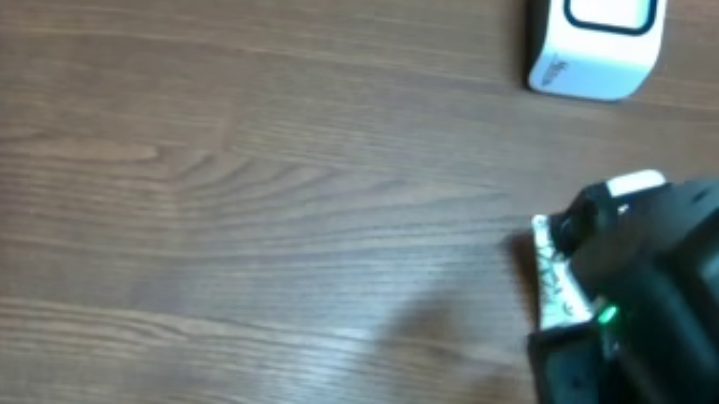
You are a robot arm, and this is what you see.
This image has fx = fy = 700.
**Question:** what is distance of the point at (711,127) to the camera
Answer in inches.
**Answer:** 22.9 inches.

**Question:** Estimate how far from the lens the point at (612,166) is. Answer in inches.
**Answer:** 22.1 inches.

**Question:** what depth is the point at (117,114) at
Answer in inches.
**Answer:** 20.9 inches.

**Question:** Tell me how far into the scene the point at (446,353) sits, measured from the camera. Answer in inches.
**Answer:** 19.8 inches.

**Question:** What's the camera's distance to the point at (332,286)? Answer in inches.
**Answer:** 20.0 inches.

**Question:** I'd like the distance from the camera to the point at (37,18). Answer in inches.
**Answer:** 21.6 inches.

